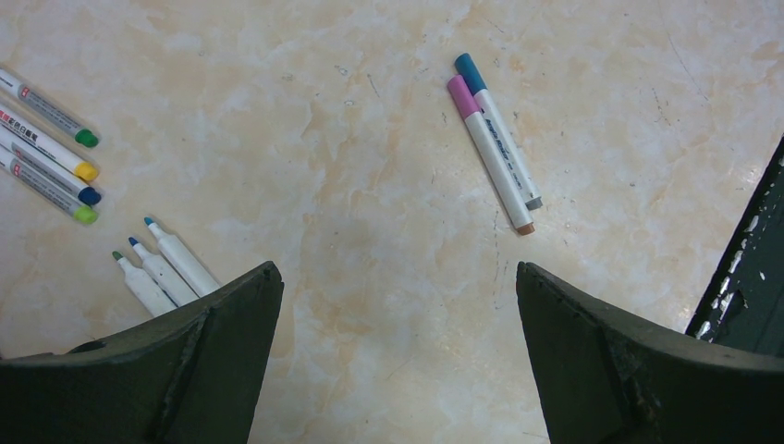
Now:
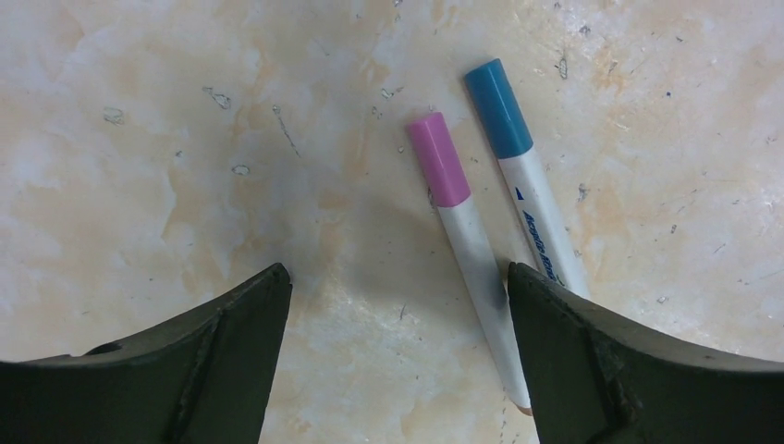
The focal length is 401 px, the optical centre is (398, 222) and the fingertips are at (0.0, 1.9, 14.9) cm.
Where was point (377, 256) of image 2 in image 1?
[418, 147]
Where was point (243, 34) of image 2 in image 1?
[356, 45]
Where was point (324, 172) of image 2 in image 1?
[391, 104]
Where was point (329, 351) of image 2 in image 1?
[391, 205]
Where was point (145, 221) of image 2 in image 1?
[293, 128]
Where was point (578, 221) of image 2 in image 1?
[516, 129]
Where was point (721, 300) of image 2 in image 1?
[596, 170]
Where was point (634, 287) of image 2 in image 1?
[551, 163]
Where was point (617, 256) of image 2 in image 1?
[538, 147]
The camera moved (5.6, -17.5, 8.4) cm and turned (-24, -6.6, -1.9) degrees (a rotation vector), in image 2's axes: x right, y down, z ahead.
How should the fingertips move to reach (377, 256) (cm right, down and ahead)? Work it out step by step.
Match in image 1: (418, 147)
Lens distortion: small
Corrected for the turn = (418, 147) rotated by (24, 6.6, 1.9) degrees = (480, -56)
Parallax in y = -56 - 256 = -312 px
Pixels from centre = -56 - 222 = -278 px
Depth = (focal length * move down - pixels from centre * move ahead) / parallax = (401 * (-17.5) - (-278) * 8.4) / (-312) = (-7017.5 - (-2335.2)) / (-312) = -4682.3 / (-312) = 15.0 cm
Right of the camera = (x - centre x) * depth / focal length = (377 - 398) * 15.0 / 401 = -0.8 cm
Down from the camera = (y - centre y) * depth / focal length = (256 - 222) * 15.0 / 401 = 1.3 cm
From the fingertips = (right, down, depth) - fingertips = (-0.8, 1.3, 15.0) - (0.0, 1.9, 14.9) = (-0.8, -0.6, 0.1) cm
Would closing now pinch that exact spot? maybe
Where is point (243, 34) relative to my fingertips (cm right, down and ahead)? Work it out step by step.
Match in image 1: (356, 45)
Lens distortion: small
Corrected for the turn = (356, 45) rotated by (24, 6.6, 1.9) degrees = (408, -220)
Parallax in y = -220 - 34 = -254 px
Pixels from centre = -220 - 222 = -442 px
Depth = (focal length * move down - pixels from centre * move ahead) / parallax = (401 * (-17.5) - (-442) * 8.4) / (-254) = (-7017.5 - (-3712.8)) / (-254) = -3304.7 / (-254) = 13.0 cm
Right of the camera = (x - centre x) * depth / focal length = (243 - 398) * 13.0 / 401 = -5.0 cm
Down from the camera = (y - centre y) * depth / focal length = (34 - 222) * 13.0 / 401 = -6.1 cm
From the fingertips = (right, down, depth) - fingertips = (-5.0, -6.1, 13.0) - (0.0, 1.9, 14.9) = (-5.0, -8.0, -1.9) cm
Would closing now pinch that exact spot? no
